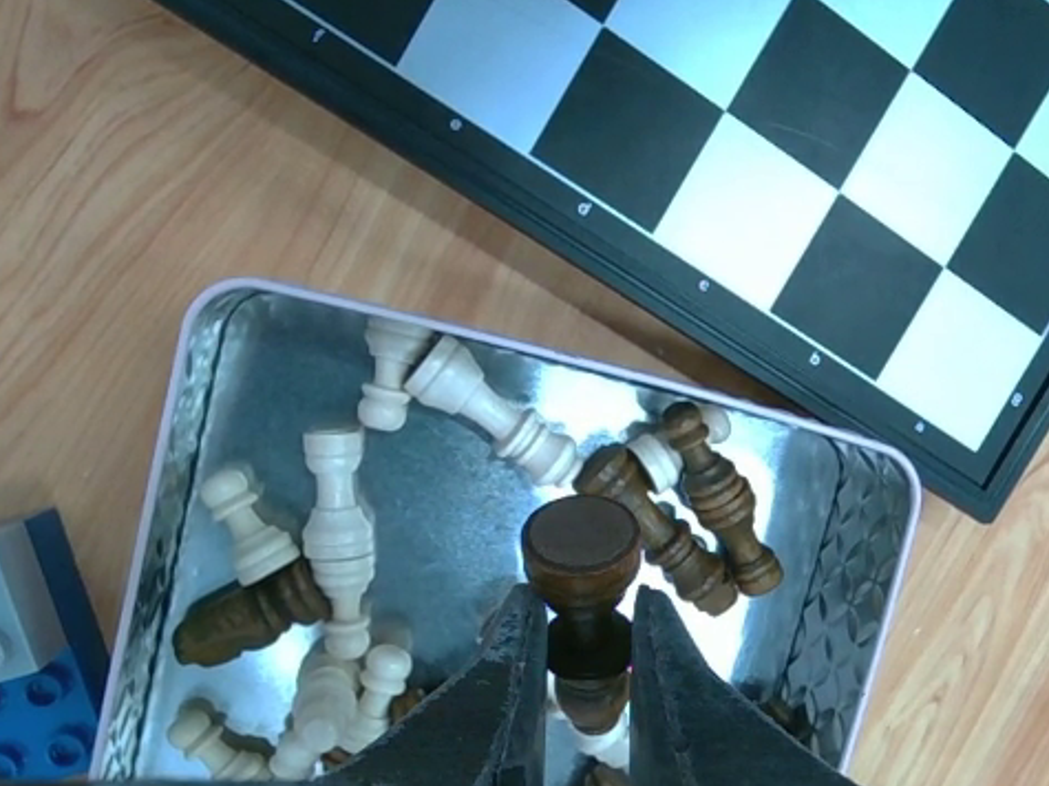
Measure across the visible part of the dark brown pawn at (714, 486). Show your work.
Actual size ≈ 5.7 cm
Endpoints: (668, 409), (775, 588)
Apparent size = √((775 - 668)² + (588 - 409)²) = 209 px
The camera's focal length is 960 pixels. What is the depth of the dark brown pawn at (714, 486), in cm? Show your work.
Distance = focal length · actual size / apparent size = 960 · 5.7 / 209 = 26.2 cm
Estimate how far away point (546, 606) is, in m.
0.133
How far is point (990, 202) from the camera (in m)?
0.251
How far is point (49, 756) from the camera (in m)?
0.228
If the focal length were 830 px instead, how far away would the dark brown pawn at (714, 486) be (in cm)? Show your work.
Distance = focal length · actual size / apparent size = 830 · 5.7 / 209 = 22.6 cm
